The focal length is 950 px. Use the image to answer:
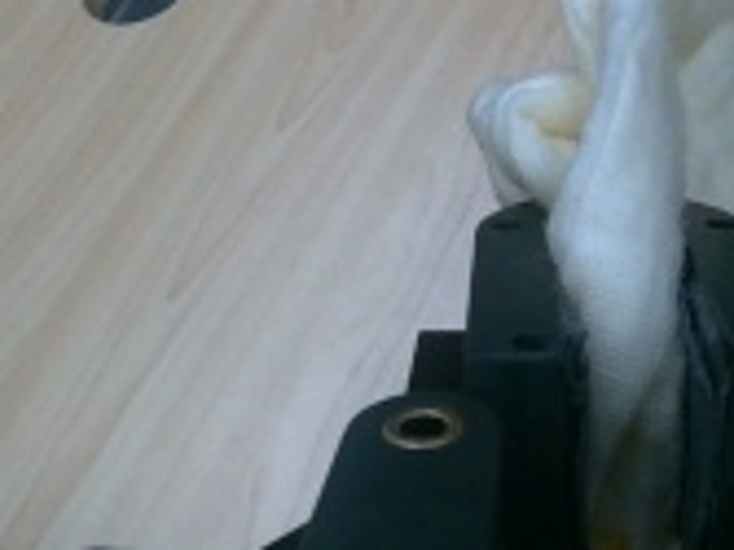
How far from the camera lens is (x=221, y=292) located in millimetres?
345

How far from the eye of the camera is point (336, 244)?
1.119 feet

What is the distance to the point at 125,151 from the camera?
386mm

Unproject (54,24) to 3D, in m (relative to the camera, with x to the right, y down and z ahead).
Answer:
(-0.128, -0.105, 0.429)

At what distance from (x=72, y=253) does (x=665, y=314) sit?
310 mm

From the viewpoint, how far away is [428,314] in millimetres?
318

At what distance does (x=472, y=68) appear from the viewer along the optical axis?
361mm

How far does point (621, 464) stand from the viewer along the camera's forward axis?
3.66 inches

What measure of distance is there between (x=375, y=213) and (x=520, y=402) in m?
0.264

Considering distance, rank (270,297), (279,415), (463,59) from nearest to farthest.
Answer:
1. (279,415)
2. (270,297)
3. (463,59)

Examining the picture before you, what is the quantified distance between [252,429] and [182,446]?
0.94 inches

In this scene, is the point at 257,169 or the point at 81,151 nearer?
the point at 257,169

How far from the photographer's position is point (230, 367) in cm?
33.0

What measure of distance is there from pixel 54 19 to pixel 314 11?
11.5cm

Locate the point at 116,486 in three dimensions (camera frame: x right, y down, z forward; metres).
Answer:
(-0.079, 0.068, 0.323)

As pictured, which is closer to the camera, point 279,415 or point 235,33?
point 279,415

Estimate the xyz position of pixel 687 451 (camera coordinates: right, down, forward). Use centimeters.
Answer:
(3.2, 1.7, 9.0)

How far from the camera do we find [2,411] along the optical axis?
348 millimetres

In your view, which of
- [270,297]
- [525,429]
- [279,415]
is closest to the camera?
[525,429]

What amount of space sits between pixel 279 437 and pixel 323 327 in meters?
0.039

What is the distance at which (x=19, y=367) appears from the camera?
354mm

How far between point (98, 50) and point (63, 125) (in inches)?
1.46

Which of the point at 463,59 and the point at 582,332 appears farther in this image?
the point at 463,59
